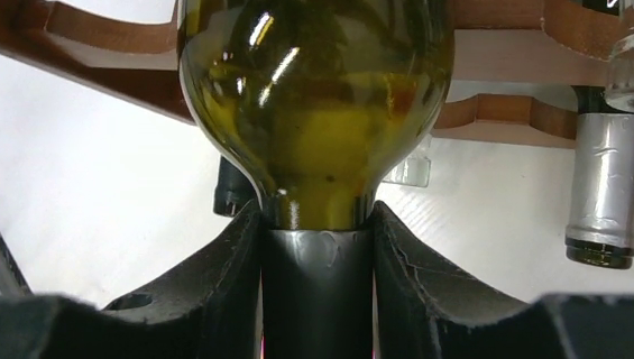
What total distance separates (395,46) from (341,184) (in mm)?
34

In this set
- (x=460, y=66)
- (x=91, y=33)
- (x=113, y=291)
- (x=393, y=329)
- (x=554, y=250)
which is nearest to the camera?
(x=393, y=329)

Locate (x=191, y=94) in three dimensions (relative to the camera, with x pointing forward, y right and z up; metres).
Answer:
(0.118, -0.031, 0.021)

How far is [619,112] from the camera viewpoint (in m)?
0.208

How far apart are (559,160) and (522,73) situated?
127 millimetres

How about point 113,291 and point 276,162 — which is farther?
point 113,291

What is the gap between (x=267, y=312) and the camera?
115mm

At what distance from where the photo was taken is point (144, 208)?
359 mm

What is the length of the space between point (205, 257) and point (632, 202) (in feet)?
0.640

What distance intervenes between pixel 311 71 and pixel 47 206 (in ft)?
1.212

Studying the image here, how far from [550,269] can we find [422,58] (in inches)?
7.51

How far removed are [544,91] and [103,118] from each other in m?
0.319

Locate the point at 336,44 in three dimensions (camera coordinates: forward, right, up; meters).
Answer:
(0.100, 0.004, 0.028)

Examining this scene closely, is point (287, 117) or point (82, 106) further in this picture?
point (82, 106)

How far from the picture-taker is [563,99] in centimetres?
23.4

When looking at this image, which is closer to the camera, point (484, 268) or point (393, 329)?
point (393, 329)

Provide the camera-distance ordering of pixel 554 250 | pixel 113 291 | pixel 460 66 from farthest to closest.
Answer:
pixel 113 291 > pixel 554 250 > pixel 460 66

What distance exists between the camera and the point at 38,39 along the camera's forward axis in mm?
213

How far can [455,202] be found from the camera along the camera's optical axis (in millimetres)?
276

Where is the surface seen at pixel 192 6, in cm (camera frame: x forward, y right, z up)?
(11.1, -2.9, 4.0)

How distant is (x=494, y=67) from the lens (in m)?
0.153

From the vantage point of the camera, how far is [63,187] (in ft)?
1.288

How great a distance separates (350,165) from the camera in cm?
11.2
